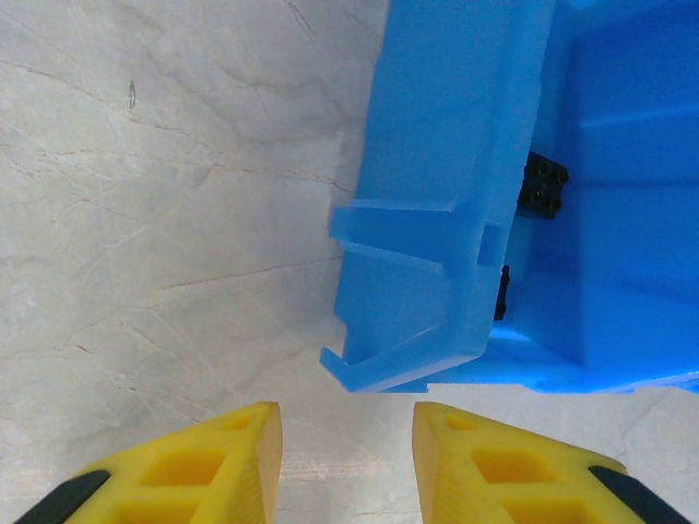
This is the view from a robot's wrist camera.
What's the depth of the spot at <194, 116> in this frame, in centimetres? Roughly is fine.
approximately 18 cm
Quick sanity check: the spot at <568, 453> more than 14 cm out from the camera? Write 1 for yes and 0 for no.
0
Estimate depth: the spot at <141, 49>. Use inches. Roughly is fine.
approximately 7 in
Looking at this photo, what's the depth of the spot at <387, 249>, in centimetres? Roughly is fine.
approximately 16 cm
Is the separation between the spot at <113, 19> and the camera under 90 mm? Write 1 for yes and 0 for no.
0
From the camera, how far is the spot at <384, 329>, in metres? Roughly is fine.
approximately 0.16 m
